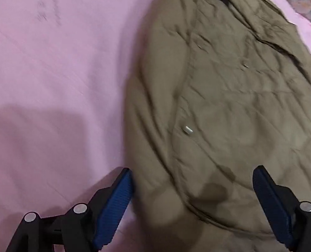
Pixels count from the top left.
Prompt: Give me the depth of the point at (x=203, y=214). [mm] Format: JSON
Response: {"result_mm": 122}

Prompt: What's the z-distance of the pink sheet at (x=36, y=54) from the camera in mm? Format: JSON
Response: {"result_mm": 115}

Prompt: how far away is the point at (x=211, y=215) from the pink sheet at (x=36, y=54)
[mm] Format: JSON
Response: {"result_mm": 170}

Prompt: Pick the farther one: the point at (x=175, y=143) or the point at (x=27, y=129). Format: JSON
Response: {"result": "point at (x=175, y=143)"}

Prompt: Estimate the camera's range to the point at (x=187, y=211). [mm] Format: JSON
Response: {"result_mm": 117}

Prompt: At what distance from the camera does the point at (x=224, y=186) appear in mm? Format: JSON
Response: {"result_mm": 136}

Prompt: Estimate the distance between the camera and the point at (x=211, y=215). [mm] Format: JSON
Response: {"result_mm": 124}

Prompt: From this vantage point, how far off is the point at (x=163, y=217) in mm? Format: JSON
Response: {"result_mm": 111}

